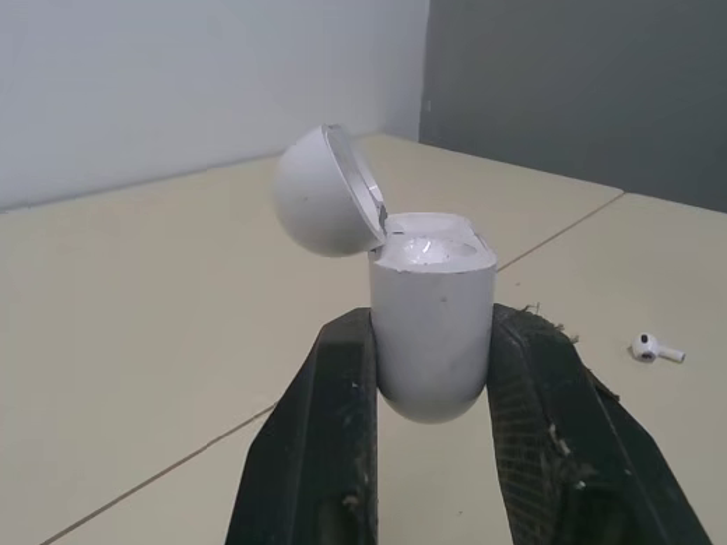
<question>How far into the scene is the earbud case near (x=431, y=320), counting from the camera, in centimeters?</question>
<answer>The earbud case near (x=431, y=320) sits about 8.0 cm away.</answer>
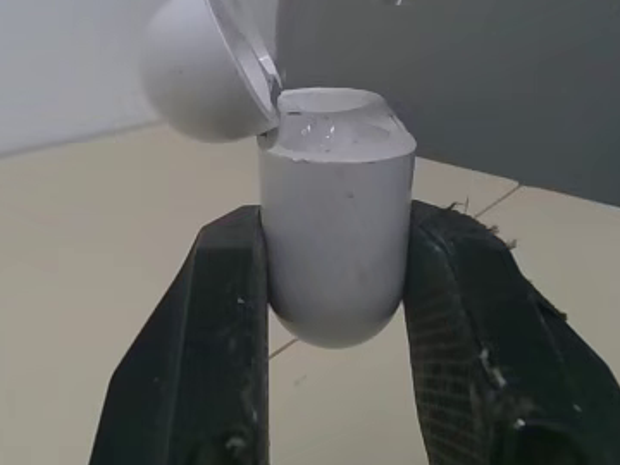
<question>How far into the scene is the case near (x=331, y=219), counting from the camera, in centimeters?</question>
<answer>The case near (x=331, y=219) sits about 8.2 cm away.</answer>
